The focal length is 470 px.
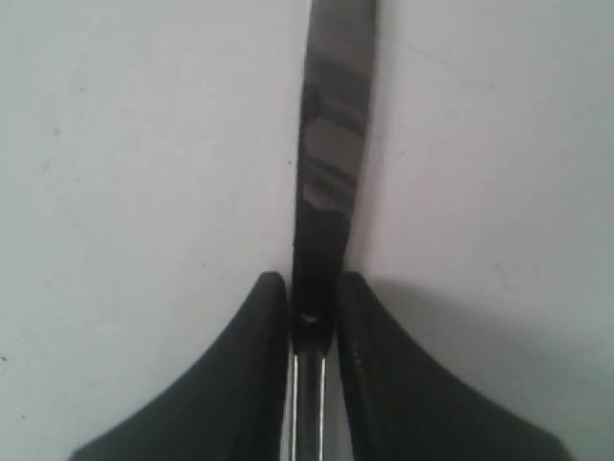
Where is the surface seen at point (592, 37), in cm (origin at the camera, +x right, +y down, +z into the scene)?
(6.9, -4.1, 11.5)

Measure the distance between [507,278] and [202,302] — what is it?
79 millimetres

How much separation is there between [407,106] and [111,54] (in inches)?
2.82

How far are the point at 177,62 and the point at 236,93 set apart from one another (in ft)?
0.051

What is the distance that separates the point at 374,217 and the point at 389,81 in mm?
33

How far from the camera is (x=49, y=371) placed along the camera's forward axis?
0.124 metres

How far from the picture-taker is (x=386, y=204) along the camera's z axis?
119 mm

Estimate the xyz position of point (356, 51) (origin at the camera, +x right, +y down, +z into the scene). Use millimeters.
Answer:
(12, -37, 110)

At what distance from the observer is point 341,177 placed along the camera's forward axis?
114 millimetres

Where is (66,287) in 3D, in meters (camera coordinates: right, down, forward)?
(-0.061, 0.020, 0.121)

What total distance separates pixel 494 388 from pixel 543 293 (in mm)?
29

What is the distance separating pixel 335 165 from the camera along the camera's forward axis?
0.113m

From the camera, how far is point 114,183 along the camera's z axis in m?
0.117

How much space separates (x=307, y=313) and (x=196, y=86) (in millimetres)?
62

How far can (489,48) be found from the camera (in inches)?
4.49

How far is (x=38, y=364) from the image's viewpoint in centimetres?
12.4

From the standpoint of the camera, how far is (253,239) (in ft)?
0.394

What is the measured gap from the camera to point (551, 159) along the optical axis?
11.9 cm
